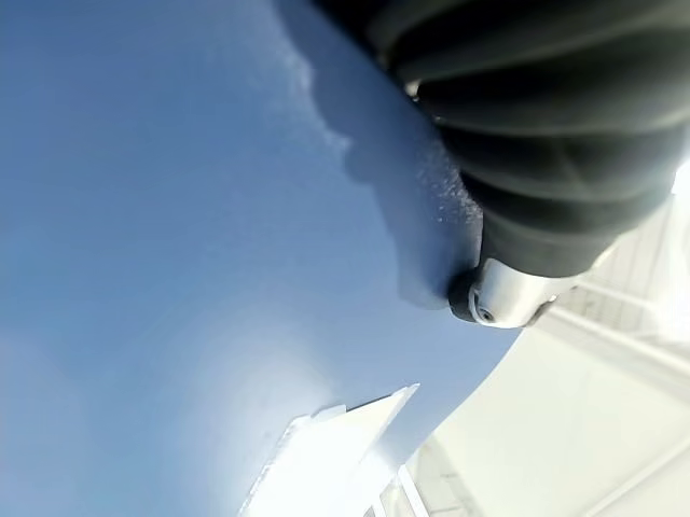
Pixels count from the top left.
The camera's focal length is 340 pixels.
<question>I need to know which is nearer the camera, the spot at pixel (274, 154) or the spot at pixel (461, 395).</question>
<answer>spot at pixel (274, 154)</answer>
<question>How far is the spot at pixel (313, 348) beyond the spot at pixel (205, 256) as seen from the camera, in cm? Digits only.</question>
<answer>3.6</answer>
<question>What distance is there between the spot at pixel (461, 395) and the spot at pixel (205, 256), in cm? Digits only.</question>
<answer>16.3</answer>
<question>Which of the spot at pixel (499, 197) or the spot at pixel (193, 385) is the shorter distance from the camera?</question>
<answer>spot at pixel (499, 197)</answer>
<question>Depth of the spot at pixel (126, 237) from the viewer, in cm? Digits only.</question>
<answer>6.2</answer>
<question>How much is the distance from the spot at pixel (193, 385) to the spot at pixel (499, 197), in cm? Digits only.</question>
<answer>8.9</answer>
